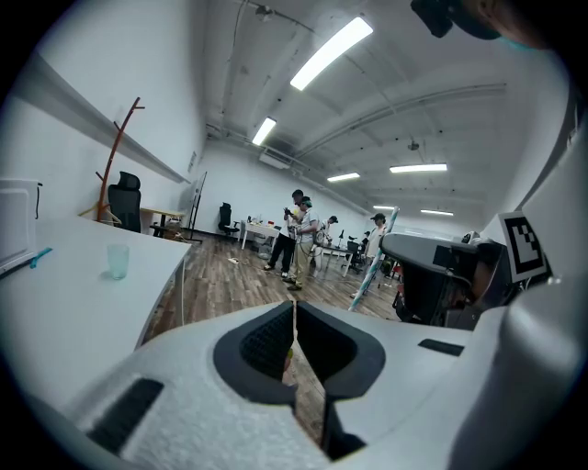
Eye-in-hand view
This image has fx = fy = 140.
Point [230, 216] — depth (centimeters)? 417 cm.
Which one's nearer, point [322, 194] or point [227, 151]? Point [227, 151].
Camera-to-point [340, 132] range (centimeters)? 262 cm.
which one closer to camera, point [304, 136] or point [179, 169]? Point [179, 169].
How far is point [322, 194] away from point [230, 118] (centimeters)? 405 cm.
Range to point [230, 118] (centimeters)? 273 cm.
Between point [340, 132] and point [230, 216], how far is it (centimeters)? 385 cm.
